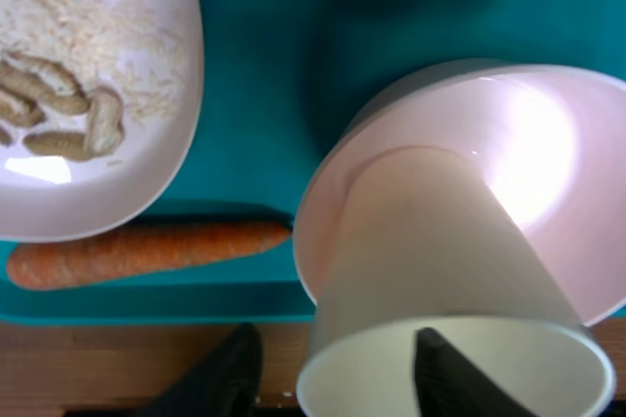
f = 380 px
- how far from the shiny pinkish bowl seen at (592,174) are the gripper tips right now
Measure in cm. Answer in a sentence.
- From the end effector fingertips to the shiny pinkish bowl seen at (592,174) it is 10.9 cm.
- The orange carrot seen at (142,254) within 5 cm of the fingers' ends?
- No
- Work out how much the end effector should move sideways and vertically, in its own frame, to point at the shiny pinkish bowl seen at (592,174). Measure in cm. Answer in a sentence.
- Aligning the claw with the shiny pinkish bowl seen at (592,174) in the gripper frame takes 9.1 cm right and 2.5 cm up.
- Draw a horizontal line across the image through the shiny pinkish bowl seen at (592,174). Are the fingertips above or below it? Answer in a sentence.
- The fingertips appear below the shiny pinkish bowl seen at (592,174) in the image.
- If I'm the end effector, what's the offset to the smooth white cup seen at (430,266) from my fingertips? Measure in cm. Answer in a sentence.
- The fingertips will meet the smooth white cup seen at (430,266) after a gripper-frame move of 2.2 cm right, 2.4 cm up and 0.1 cm back.
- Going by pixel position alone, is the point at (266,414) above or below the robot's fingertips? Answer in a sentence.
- In the camera image, the point at (266,414) is below the robot's fingertips.
